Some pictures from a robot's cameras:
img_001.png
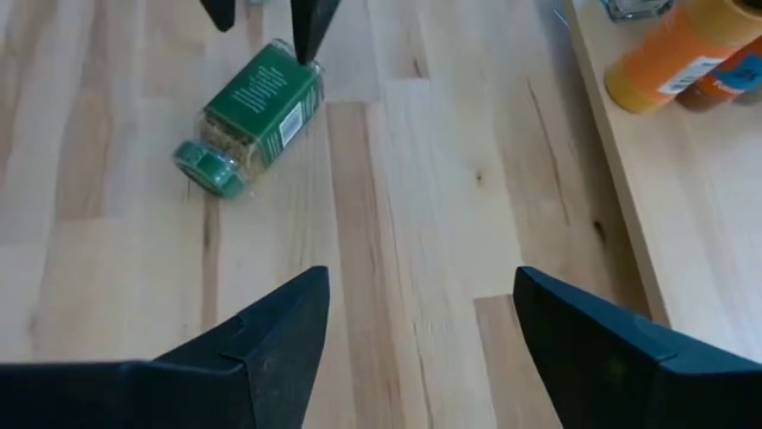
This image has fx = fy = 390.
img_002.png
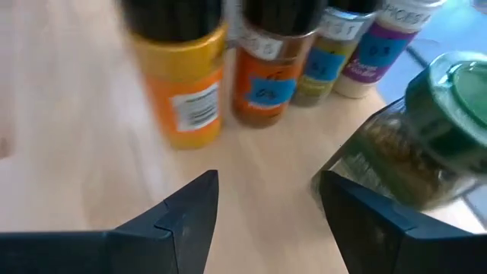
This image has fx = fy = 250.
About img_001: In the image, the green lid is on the left.
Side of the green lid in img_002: right.
